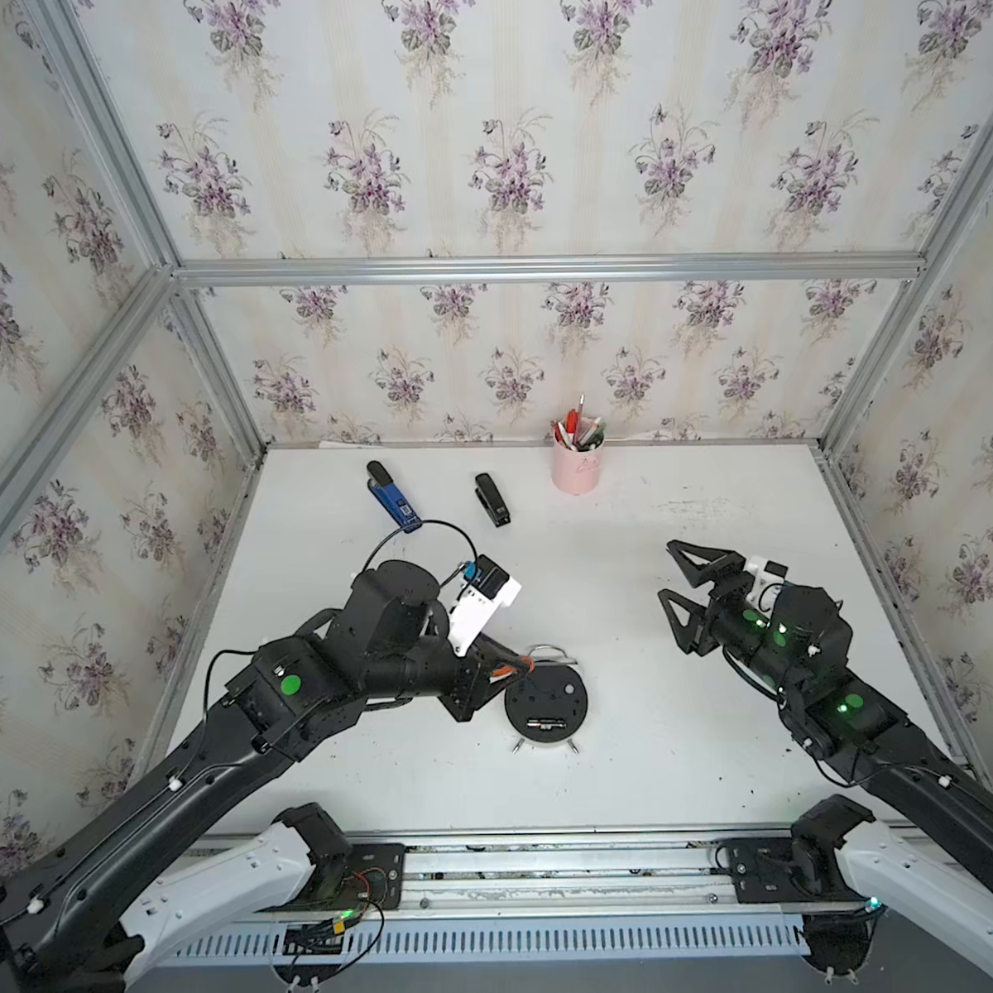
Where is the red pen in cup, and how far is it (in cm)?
(573, 416), 109.1 cm
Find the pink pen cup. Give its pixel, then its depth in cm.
(577, 460), 108.5 cm
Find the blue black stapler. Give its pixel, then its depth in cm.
(390, 496), 110.1 cm
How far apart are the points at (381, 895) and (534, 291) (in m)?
0.904
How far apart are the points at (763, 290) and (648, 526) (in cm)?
45.3
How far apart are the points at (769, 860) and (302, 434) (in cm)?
108.0
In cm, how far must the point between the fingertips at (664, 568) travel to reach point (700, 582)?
9.1
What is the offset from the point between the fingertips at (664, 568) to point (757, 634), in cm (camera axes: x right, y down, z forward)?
7.3, 5.8, -11.3
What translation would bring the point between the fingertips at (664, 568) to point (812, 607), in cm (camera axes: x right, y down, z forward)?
9.8, 1.8, -18.3
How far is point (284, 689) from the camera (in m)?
0.456
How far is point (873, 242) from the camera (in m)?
0.964
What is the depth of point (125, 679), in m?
0.869
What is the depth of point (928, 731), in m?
0.881
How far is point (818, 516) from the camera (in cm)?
113.1
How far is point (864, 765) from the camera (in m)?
0.540
